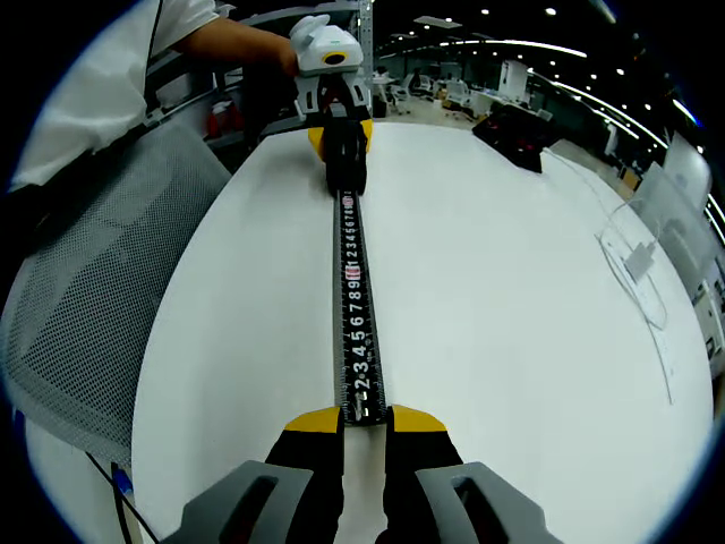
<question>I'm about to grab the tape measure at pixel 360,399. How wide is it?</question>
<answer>~2.4 cm</answer>
